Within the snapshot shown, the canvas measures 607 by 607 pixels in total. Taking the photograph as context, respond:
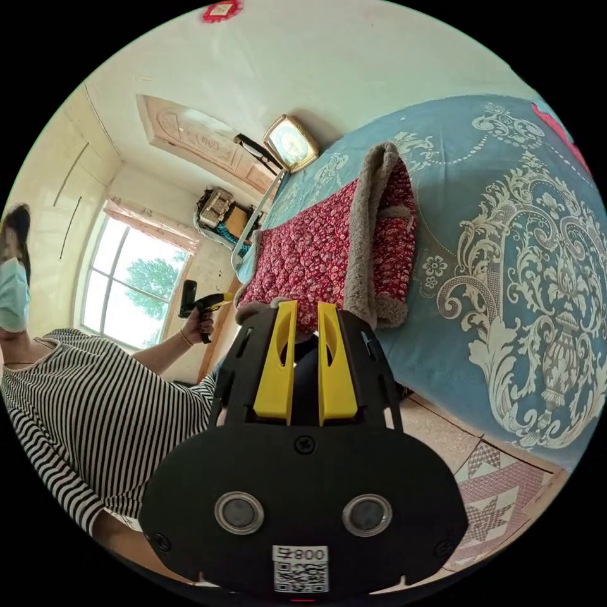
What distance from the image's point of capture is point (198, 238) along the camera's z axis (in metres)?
2.865

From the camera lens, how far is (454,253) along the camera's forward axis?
0.220 meters

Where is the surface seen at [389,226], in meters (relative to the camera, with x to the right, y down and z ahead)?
(0.151, -0.148, 0.280)

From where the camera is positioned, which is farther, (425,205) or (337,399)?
(425,205)

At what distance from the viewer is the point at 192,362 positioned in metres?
3.308

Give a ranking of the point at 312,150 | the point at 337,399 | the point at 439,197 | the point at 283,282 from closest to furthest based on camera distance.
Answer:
the point at 337,399 → the point at 439,197 → the point at 283,282 → the point at 312,150

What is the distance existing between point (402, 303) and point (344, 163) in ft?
2.480

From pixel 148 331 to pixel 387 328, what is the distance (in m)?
4.286

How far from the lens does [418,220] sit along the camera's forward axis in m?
0.291

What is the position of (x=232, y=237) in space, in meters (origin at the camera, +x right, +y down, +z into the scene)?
(-1.187, -1.142, 2.582)

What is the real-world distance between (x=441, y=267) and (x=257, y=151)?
5.628 feet

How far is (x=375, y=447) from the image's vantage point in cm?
4.2

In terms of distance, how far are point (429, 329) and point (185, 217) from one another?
3.879 meters

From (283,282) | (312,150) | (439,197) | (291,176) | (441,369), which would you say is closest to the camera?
(441,369)

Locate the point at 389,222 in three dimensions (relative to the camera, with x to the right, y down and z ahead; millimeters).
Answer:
(153, -156, 281)

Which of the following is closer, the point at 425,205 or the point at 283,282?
the point at 425,205

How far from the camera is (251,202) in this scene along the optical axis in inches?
90.44

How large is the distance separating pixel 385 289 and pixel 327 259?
13.4cm

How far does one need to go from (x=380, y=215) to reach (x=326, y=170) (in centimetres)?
70.0

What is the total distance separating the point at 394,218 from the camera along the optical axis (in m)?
0.277

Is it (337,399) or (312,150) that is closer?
(337,399)

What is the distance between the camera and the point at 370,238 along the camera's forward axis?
27.0 cm

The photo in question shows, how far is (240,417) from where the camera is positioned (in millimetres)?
56
